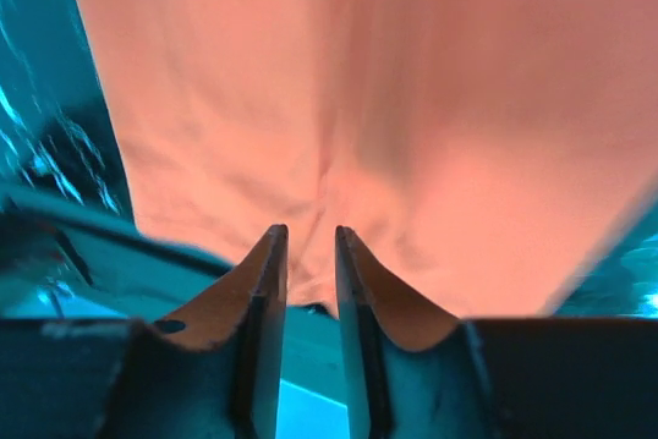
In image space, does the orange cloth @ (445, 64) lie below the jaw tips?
No.
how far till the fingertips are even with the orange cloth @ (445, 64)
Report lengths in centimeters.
Projected onto the approach axis, the distance from the fingertips to the orange cloth @ (445, 64) comes to 4.1 centimeters.
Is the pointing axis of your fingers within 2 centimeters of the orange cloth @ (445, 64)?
no
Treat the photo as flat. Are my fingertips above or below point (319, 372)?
The fingertips appear above point (319, 372) in the photo.
